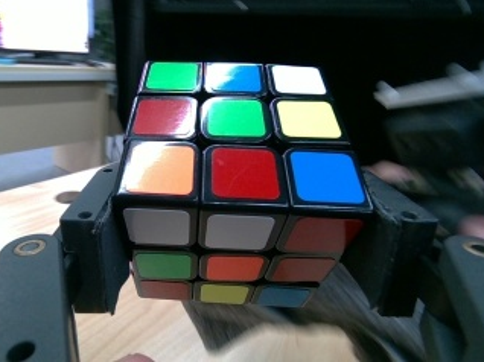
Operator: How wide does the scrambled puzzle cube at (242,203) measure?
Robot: Approx. 2.3 in.
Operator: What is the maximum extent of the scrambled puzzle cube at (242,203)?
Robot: Approx. 3.3 in.
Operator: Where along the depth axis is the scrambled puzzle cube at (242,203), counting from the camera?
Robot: Approx. 3.0 in.
